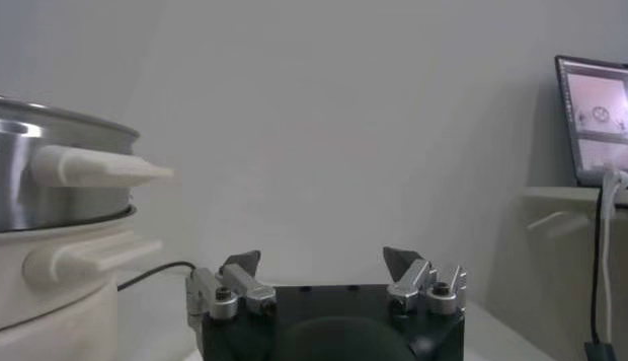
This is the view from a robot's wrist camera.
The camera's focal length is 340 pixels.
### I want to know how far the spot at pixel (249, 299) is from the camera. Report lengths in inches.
It's about 5.8 in away.

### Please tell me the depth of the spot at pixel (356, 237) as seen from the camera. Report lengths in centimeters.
I'd say 63.4 cm.

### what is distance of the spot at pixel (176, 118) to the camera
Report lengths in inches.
Roughly 23.7 in.

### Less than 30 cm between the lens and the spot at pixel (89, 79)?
no

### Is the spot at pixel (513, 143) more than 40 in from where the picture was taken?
no

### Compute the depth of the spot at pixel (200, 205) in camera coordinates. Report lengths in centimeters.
I'd estimate 60.5 cm.

